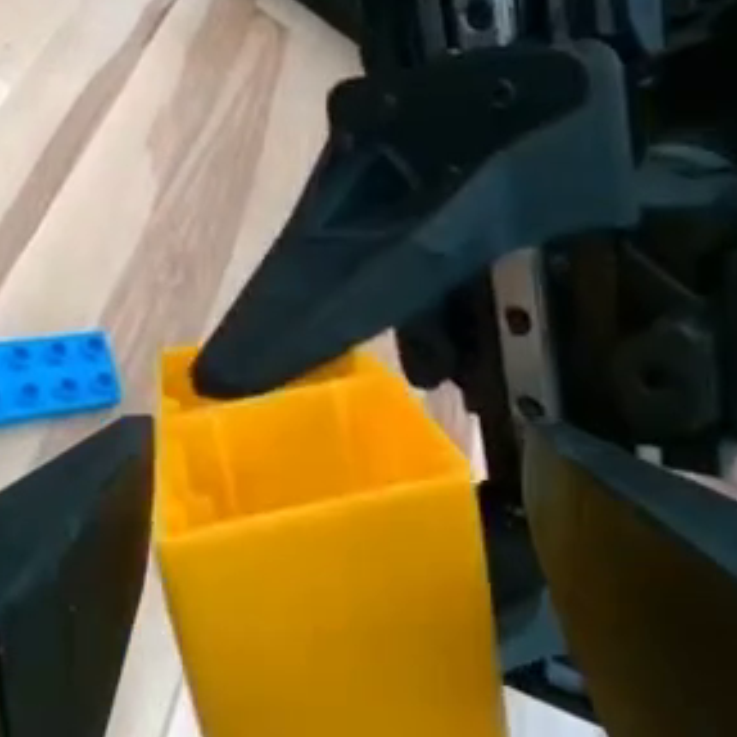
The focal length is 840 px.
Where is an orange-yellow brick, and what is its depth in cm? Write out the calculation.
Location: (319, 527)
Opposite edges: (160, 558), (484, 558)
Span in pixels = 484 - 160 = 324 px
True span ≈ 3.3 cm
Distance from the camera = focal length · true span / span in pixels = 840 · 3.3 / 324 = 8.6 cm
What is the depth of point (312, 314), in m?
0.120
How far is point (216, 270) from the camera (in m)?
0.422
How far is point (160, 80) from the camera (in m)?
0.463
